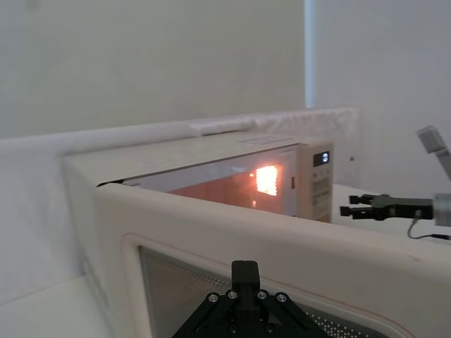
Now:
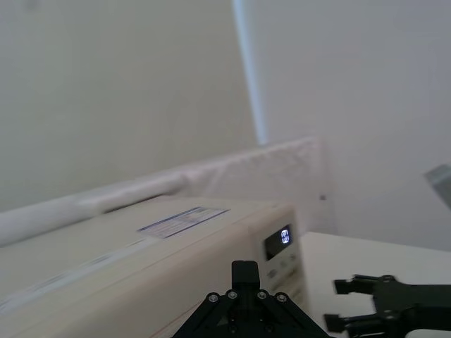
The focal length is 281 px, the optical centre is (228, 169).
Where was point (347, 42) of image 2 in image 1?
[400, 28]
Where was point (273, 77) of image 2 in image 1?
[329, 52]
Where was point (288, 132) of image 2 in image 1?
[333, 100]
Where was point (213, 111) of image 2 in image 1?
[275, 75]
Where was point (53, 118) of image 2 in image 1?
[170, 67]
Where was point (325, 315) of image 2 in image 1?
[340, 207]
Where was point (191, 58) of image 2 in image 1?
[264, 29]
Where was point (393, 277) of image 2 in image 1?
[387, 195]
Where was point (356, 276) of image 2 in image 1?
[364, 194]
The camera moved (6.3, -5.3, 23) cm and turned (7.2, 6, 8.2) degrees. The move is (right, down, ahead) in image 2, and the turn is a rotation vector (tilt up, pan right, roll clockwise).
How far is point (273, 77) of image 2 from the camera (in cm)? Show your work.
Same point in image 1: (329, 52)
Lens distortion: small
Without the rotation = (329, 52) rotated by (-7.2, -6, -8.2) degrees = (279, 84)
Shift in y = 84 - 77 = 7 px, too small to triangulate
Estimated depth ≈ 92.3 cm
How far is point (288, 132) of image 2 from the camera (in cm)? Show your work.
Same point in image 1: (333, 100)
Lens distortion: small
Without the rotation = (333, 100) rotated by (-7.2, -6, -8.2) degrees = (291, 127)
Shift in y = 127 - 132 = -5 px, too small to triangulate
Estimated depth ≈ 93.8 cm
